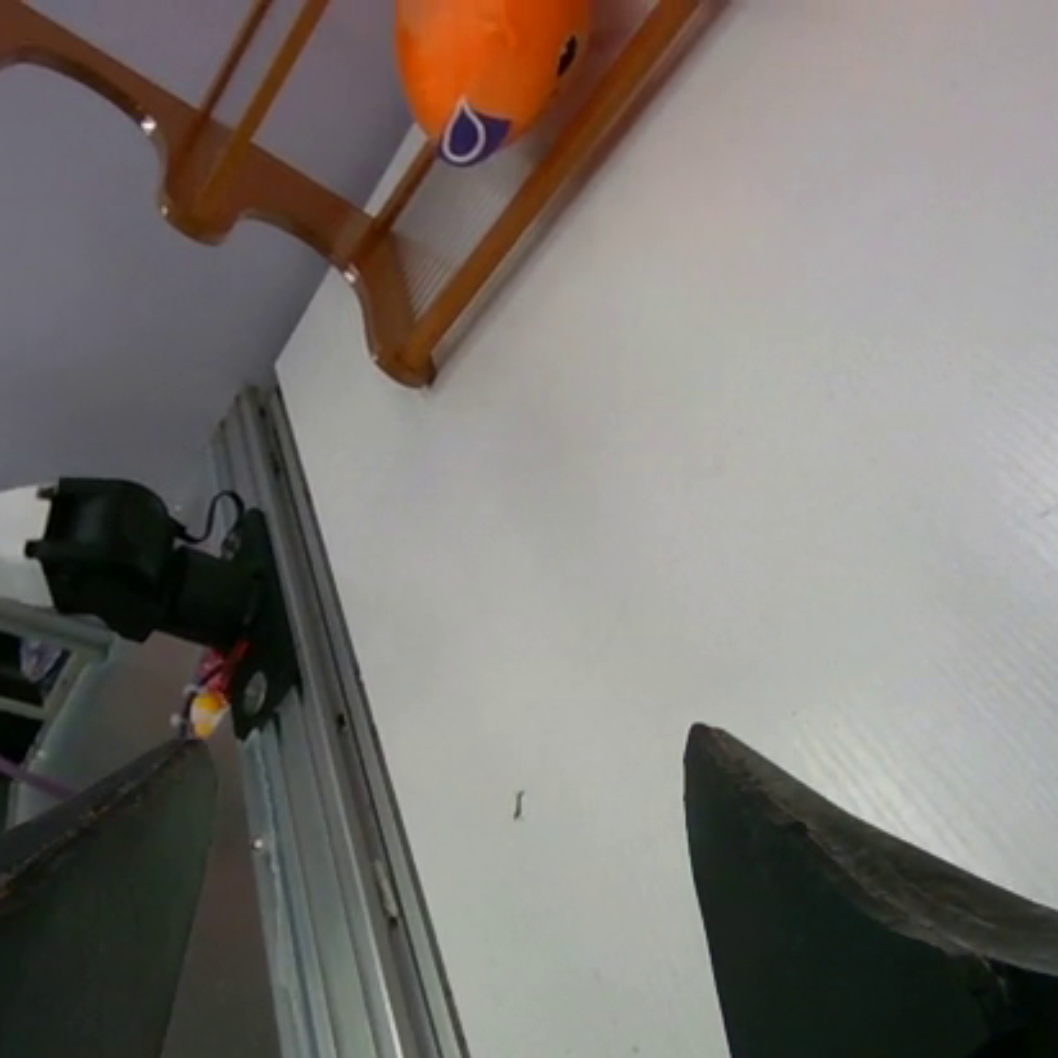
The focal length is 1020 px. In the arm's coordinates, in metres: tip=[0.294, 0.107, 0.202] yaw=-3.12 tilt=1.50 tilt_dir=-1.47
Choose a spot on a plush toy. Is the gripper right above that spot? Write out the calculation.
Plush toy: pixel (486, 65)
Spot straight below the gripper: (1028, 965)
Offset right in the picture ≈ -0.086 m
Offset up in the picture ≈ 0.431 m
Picture right, in the arm's axes = (cos(yaw), sin(yaw)) = (cos(-3.12), sin(-3.12)) = (-1.000, -0.022)
Picture up, in the arm's axes = (-sin(yaw), cos(yaw)) = (0.022, -1.000)
Move = offset right · picture right + offset up · picture up = -0.086 · (-1.000, -0.022) + 0.431 · (0.022, -1.000) = (0.095, -0.429) m
Goal = tip + move = (0.294, 0.107) + (0.095, -0.429) = (0.389, -0.322) m
Distance to move = √(0.095² + (-0.429)²) = 0.439 m
Lined up (within 0.02 m)? 0.439 ≥ 0.02, so no
